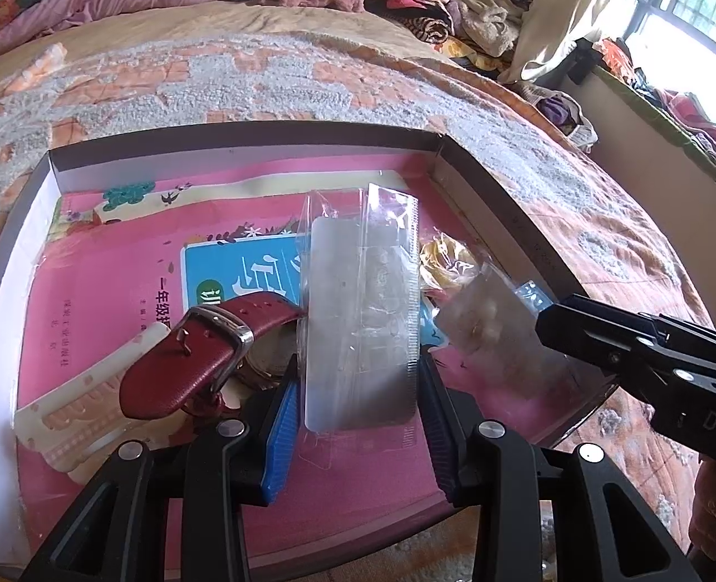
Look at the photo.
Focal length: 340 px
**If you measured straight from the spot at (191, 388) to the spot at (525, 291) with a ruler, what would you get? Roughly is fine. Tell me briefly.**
Estimated: 16 centimetres.

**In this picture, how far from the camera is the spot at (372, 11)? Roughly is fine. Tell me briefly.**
About 121 centimetres.

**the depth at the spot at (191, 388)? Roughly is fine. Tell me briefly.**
About 7 centimetres from the camera.

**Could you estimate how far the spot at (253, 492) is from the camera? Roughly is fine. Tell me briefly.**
6 centimetres, roughly.

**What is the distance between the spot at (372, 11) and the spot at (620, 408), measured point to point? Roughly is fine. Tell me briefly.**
roughly 173 centimetres

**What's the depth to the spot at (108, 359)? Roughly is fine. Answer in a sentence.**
I'd estimate 10 centimetres.

